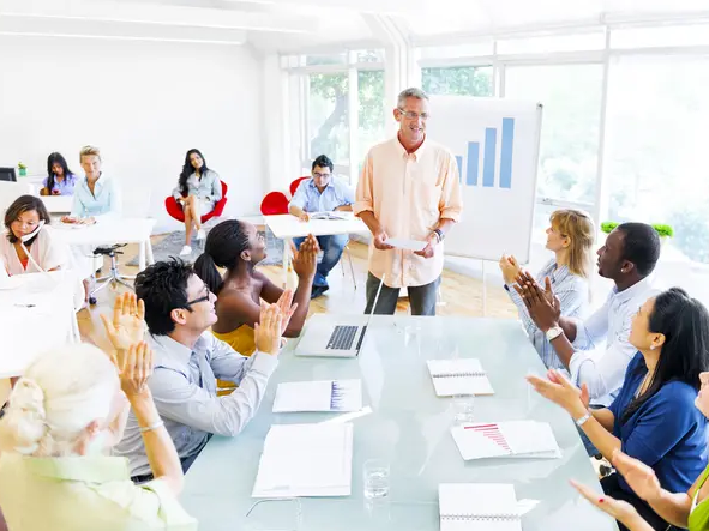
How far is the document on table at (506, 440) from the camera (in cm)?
192.0
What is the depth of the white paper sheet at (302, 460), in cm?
180.7
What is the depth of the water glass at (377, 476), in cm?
169.1
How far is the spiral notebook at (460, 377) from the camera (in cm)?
236.1
